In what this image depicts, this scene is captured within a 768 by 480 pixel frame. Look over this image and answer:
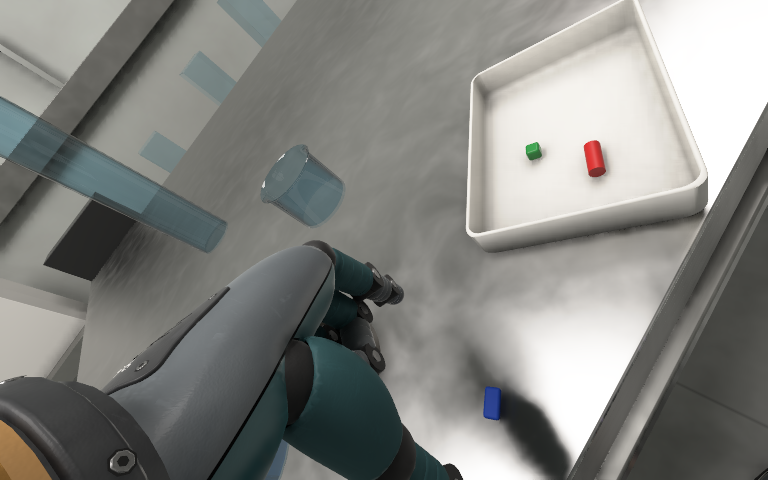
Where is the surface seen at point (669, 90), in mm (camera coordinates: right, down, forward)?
(167, -87, 203)

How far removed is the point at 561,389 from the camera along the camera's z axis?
19.1cm

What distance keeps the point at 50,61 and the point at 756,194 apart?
83.74 inches

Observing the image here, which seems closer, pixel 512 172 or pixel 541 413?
pixel 541 413

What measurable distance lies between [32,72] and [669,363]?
6.987 feet

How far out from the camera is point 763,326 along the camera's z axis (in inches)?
29.62

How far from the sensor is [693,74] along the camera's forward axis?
229mm

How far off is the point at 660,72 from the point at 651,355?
0.170 m

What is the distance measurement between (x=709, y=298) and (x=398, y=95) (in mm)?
386

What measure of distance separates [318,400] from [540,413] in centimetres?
15.5

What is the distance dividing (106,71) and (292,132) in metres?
1.094

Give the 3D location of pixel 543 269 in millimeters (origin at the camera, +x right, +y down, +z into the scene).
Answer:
(105, 19, 229)

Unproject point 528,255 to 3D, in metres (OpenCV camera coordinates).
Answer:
(0.100, 0.011, 0.241)

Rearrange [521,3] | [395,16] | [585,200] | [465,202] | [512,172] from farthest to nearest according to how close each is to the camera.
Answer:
[395,16]
[521,3]
[465,202]
[512,172]
[585,200]

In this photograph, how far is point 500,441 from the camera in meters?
0.198

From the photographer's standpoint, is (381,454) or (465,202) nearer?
(381,454)

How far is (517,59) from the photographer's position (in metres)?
0.307

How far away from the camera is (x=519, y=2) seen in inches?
15.47

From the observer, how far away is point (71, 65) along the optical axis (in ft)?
4.805

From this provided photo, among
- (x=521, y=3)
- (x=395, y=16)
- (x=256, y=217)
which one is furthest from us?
(x=395, y=16)

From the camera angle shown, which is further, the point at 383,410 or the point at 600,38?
the point at 600,38

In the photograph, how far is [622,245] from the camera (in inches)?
8.14

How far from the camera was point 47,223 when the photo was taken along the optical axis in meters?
1.300
